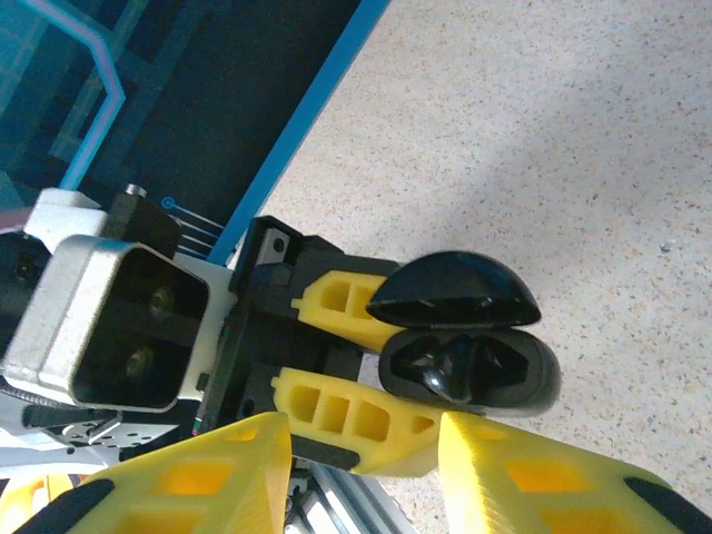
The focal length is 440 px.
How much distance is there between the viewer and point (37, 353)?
10.3 cm

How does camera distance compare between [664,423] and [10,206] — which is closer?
[664,423]

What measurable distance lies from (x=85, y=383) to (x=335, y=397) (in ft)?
0.222

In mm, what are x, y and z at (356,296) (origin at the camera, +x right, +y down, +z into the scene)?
(0, 8, 145)

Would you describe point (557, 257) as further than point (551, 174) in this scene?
No

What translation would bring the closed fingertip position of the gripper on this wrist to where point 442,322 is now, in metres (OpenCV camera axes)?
(0.022, -0.021, 0.027)

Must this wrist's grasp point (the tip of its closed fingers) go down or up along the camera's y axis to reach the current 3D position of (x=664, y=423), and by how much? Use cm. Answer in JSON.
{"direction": "down", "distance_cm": 6.0}

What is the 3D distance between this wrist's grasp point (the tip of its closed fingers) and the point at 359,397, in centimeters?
3.9

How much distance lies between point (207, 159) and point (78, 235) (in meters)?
0.560

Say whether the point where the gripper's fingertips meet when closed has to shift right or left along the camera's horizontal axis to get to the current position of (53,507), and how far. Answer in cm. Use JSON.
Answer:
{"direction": "left", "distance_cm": 4.1}

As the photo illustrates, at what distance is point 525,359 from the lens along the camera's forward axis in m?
0.105

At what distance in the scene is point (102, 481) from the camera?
0.207 feet

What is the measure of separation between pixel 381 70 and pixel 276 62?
0.559 feet

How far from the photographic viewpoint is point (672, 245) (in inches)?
11.61

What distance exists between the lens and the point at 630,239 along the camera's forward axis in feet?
1.024

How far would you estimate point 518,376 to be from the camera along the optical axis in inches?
4.13

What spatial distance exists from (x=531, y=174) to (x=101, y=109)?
50.5cm

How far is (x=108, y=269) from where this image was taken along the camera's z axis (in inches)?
4.19

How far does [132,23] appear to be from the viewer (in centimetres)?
51.0

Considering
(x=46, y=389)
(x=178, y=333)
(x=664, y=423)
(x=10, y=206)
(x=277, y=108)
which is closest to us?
(x=46, y=389)

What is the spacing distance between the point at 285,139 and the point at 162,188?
7.58 inches

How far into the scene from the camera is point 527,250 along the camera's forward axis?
1.176 feet

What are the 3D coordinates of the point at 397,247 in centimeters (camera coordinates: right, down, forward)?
(4.1, -2.5, 44.7)

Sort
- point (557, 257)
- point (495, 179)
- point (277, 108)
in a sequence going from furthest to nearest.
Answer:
point (277, 108) → point (495, 179) → point (557, 257)

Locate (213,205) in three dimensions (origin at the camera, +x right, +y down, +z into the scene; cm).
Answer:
(-22.4, -10.3, 67.3)

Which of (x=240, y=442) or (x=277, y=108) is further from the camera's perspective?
(x=277, y=108)

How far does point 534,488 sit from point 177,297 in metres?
0.104
